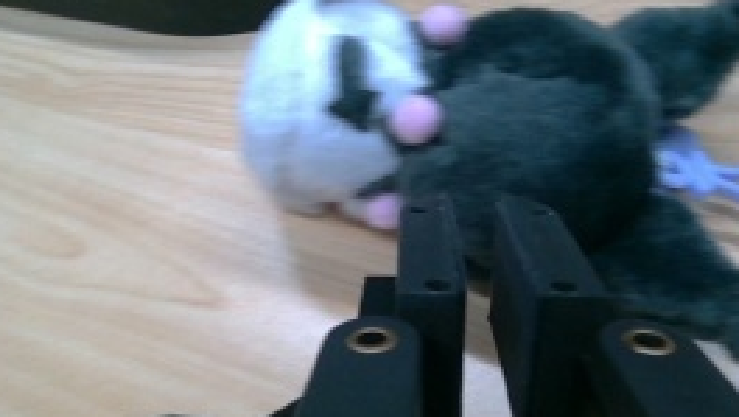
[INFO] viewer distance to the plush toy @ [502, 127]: 4.8 in
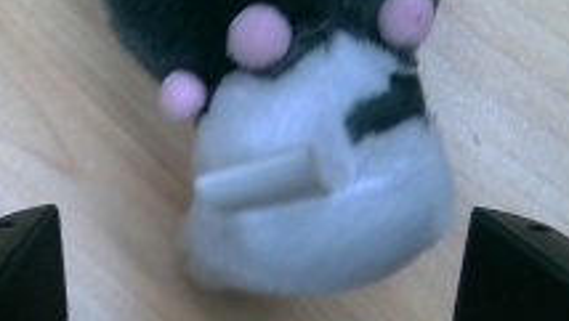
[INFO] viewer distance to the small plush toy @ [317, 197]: 3.9 in
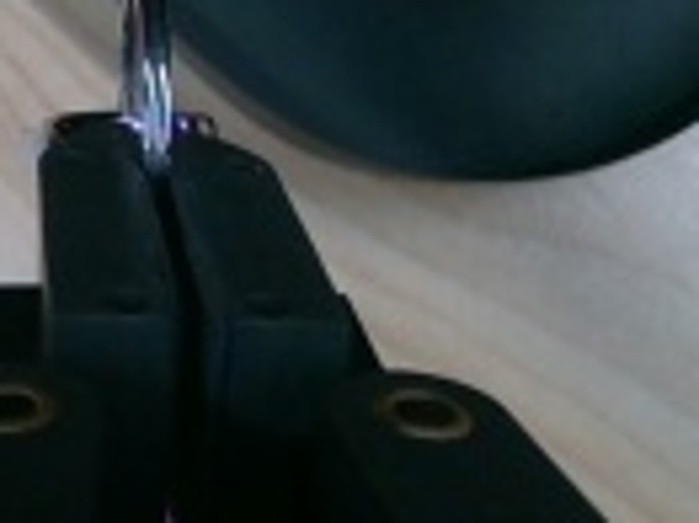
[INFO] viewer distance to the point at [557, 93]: 10.6 in
